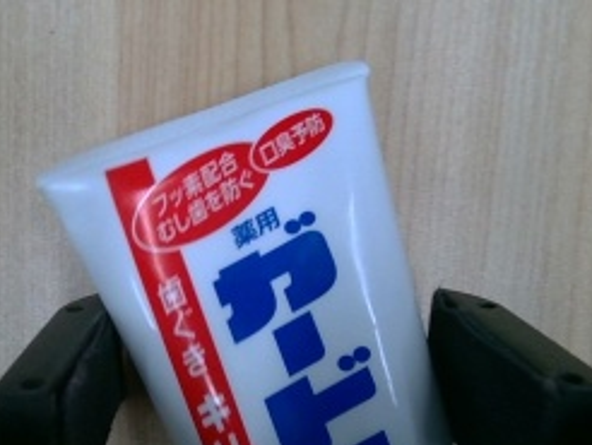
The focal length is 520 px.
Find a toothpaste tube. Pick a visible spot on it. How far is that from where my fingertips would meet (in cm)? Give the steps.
Where the fingertips would meet: at (271, 328), depth ≈ 11.2 cm
Toothpaste tube: at (225, 210), depth ≈ 8.4 cm
Forward = object depth − fingertip depth = 8.4 − 11.2 = -2.8 cm
Right of the fingertips ≈ -1.0 cm
Down from the fingertips ≈ -2.1 cm
Distance = √(forward² + right² + down²) = √((-2.8)² + (-1.0)² + (-2.1)²) = 3.6 cm
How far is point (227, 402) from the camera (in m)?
0.075
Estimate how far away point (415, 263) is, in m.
0.108
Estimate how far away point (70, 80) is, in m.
0.100
